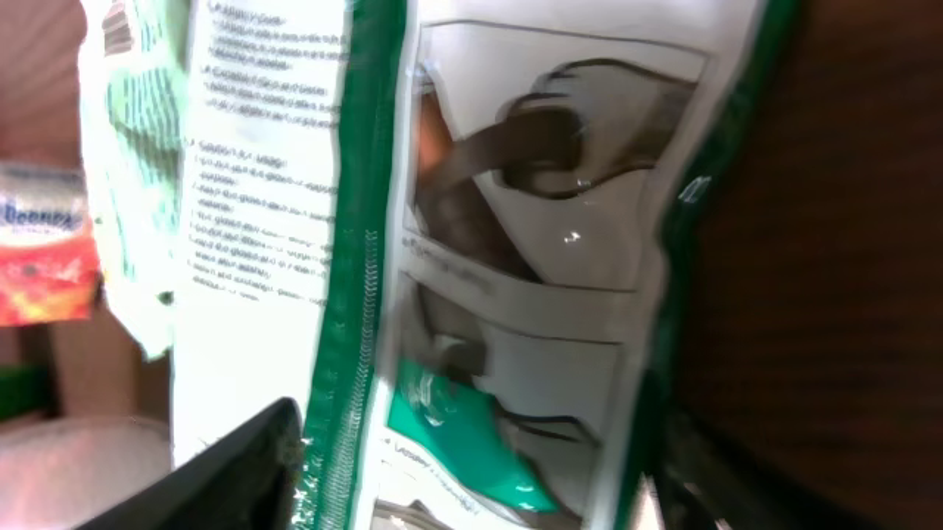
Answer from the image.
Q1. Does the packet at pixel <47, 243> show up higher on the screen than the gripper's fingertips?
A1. yes

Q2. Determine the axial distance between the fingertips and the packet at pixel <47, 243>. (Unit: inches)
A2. 4.5 inches

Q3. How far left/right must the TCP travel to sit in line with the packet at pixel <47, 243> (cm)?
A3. left 17.9 centimeters

